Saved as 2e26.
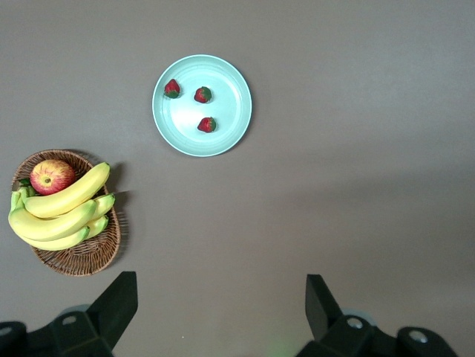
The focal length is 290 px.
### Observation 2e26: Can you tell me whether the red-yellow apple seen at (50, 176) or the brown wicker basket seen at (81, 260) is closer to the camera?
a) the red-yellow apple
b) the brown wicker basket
a

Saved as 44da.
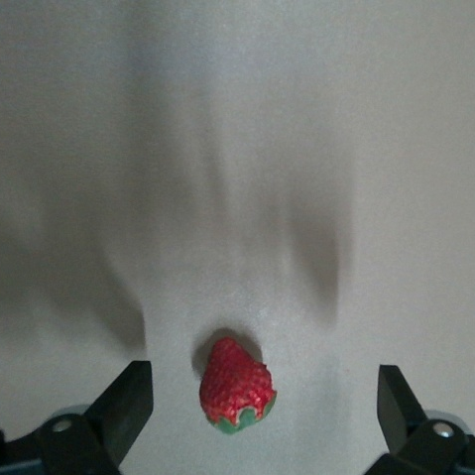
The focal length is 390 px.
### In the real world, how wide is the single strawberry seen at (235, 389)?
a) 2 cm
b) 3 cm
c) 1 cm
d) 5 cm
b

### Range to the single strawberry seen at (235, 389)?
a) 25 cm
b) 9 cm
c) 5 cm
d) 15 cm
d

